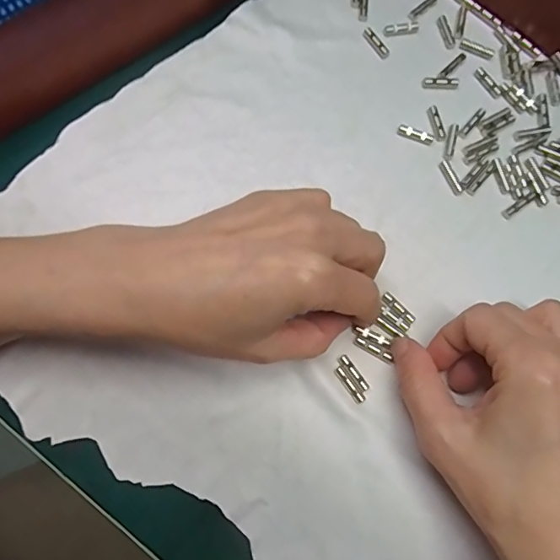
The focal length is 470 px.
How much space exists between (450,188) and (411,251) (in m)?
0.044

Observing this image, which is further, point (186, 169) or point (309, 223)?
point (186, 169)

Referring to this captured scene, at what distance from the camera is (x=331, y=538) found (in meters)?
0.221

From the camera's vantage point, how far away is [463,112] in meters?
0.269

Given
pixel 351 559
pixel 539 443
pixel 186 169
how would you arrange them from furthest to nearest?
1. pixel 186 169
2. pixel 351 559
3. pixel 539 443

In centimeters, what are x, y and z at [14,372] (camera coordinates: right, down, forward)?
(-13.1, 4.6, 23.4)

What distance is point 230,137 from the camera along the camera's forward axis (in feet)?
0.873

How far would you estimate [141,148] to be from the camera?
0.864 feet

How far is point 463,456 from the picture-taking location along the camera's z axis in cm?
18.7

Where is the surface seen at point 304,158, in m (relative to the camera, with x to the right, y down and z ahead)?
(0.013, -0.068, 0.264)

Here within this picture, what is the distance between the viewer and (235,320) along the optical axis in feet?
0.598

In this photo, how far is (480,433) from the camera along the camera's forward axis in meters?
0.187

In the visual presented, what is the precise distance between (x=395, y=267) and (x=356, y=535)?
131mm

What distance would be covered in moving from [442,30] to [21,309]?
0.890 ft

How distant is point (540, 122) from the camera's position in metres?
0.269

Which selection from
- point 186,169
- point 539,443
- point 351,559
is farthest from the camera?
point 186,169

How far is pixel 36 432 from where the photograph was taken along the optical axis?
0.750 feet

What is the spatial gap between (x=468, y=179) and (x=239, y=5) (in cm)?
16.8

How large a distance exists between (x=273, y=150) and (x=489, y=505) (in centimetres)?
19.7

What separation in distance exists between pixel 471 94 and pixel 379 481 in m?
0.218

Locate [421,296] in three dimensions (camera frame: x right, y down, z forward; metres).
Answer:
(0.074, 0.009, 0.248)

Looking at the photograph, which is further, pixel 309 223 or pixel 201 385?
pixel 201 385

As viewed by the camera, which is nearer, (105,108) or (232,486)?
(232,486)
